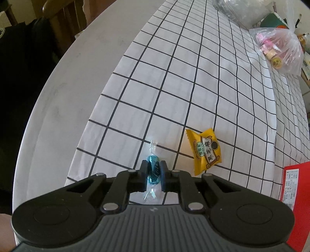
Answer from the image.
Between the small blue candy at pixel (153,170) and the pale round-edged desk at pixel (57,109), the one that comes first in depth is the small blue candy.
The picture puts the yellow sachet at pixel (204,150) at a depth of 16.6 cm.
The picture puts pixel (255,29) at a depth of 31.3 cm.
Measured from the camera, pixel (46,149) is 14.5 cm away.
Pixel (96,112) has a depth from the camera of 17.1 cm.
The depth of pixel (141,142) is 17.5 cm.
